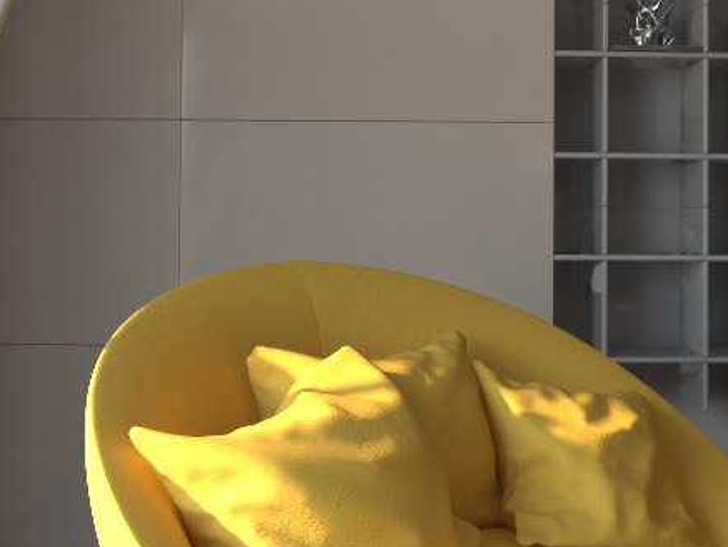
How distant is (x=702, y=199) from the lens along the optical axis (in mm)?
4559

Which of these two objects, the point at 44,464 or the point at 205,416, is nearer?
the point at 205,416

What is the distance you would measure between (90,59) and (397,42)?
3.13 feet

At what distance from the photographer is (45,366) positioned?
466cm

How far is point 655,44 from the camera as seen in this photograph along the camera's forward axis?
16.0 feet

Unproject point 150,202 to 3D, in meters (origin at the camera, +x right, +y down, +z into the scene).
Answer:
(-0.65, -0.22, 4.58)

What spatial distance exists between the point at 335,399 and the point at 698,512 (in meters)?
0.92

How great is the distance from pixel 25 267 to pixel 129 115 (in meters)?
0.57

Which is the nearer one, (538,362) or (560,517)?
(560,517)

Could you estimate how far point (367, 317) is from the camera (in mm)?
3310

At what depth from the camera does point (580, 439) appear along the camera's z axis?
300cm

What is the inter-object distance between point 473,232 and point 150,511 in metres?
2.25

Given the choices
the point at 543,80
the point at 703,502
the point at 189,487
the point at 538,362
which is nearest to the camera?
the point at 189,487

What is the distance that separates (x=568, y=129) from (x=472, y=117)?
503 mm

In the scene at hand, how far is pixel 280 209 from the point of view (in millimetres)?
4559

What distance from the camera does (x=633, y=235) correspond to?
491cm

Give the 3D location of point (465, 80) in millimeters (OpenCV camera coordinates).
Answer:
(318, -601, 4535)

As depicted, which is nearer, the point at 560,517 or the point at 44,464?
the point at 560,517

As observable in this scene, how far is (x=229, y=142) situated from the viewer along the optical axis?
4553 millimetres

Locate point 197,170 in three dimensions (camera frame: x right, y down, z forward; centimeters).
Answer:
(-51, -32, 456)

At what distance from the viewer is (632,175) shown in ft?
16.1

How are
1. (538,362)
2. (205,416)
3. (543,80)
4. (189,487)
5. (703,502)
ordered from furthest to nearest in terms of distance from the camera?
(543,80) > (538,362) > (703,502) > (205,416) > (189,487)

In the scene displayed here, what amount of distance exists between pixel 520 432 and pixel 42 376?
2.09 metres
